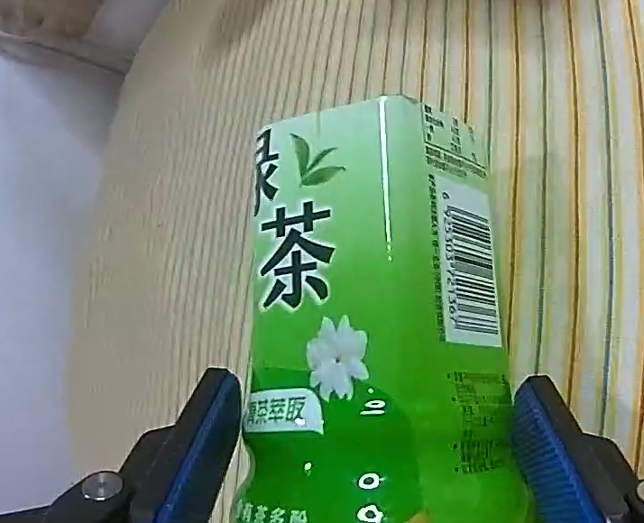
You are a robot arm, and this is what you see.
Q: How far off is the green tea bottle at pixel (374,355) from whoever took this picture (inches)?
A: 3.8 inches
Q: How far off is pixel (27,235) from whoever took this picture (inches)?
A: 20.0 inches
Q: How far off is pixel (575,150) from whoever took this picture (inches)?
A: 4.9 inches
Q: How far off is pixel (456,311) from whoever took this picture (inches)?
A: 4.1 inches
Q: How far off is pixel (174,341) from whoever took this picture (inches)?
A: 11.0 inches
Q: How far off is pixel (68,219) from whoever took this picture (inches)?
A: 21.1 inches
